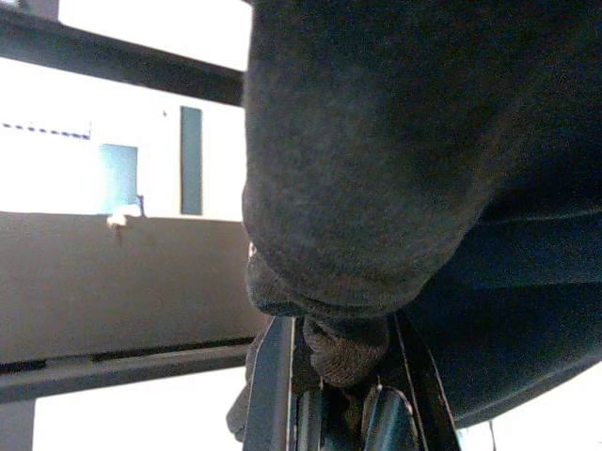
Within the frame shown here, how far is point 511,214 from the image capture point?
2.85 inches

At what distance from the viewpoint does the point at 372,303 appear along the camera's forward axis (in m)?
0.061

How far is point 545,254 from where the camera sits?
83mm

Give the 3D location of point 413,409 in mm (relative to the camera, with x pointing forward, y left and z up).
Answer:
(62, -18, -30)

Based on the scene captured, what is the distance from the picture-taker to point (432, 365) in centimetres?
6.6

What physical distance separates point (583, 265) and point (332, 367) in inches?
2.31

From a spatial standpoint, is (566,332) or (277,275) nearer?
(277,275)

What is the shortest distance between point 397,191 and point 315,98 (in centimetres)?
1.7

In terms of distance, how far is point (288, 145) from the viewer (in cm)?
5.3

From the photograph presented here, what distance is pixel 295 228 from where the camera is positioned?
0.187 ft

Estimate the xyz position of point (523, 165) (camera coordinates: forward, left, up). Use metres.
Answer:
(0.065, -0.037, 0.010)

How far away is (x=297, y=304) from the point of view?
0.067m

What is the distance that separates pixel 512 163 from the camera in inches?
2.49

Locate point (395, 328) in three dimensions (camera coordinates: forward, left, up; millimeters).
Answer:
(69, -16, -19)

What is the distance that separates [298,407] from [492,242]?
54 millimetres

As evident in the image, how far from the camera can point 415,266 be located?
0.200 feet

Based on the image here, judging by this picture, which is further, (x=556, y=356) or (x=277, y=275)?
(x=556, y=356)

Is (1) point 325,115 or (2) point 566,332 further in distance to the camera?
(2) point 566,332

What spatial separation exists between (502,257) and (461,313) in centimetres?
1.9
